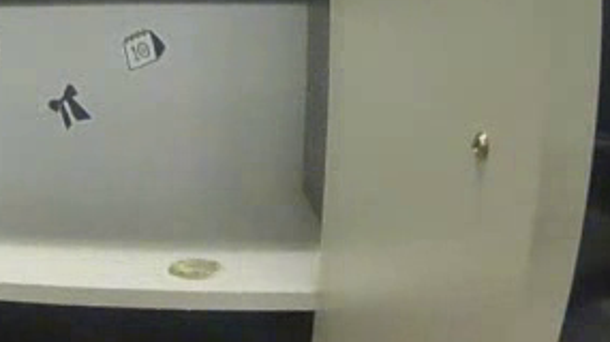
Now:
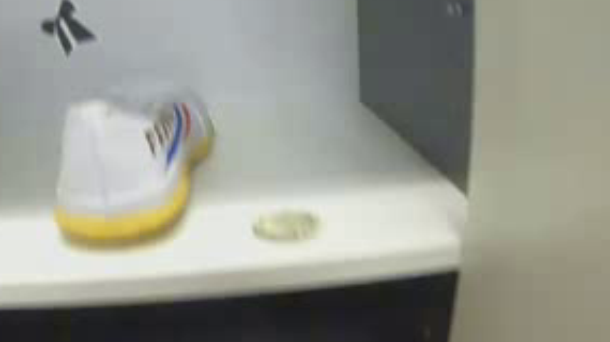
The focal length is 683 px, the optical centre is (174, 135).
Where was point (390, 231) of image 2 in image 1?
[271, 279]
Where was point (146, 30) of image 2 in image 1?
[130, 116]
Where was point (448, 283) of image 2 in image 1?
[307, 321]
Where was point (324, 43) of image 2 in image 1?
[276, 135]
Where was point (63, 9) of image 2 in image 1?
[67, 92]
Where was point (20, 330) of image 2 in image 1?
out of view
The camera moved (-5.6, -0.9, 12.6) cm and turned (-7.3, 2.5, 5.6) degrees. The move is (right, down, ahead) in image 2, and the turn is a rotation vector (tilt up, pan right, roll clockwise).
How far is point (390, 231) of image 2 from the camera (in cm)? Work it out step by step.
In image 1: (271, 279)
Lens distortion: too large to triangulate
Depth by eye ≈ 30.0 cm
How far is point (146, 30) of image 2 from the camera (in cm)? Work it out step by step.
In image 1: (130, 116)
Lens distortion: too large to triangulate
Depth by eye ≈ 54.1 cm
